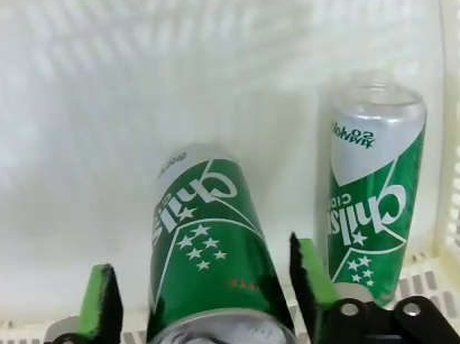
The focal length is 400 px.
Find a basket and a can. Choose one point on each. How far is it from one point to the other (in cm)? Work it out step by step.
Basket: at (33, 37), depth ≈ 20.7 cm
Can: at (219, 333), depth ≈ 11.9 cm
Offset in the image plane ≈ 15.7 cm
Depth offset = 20.7 - 11.9 = 8.8 cm
Straight-line distance = √(offset in the image plane² + depth offset²) = √(15.7² + 8.8²) = 18.0 cm
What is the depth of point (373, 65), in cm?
21.5
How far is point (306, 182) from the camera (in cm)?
24.4
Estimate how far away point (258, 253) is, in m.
0.144
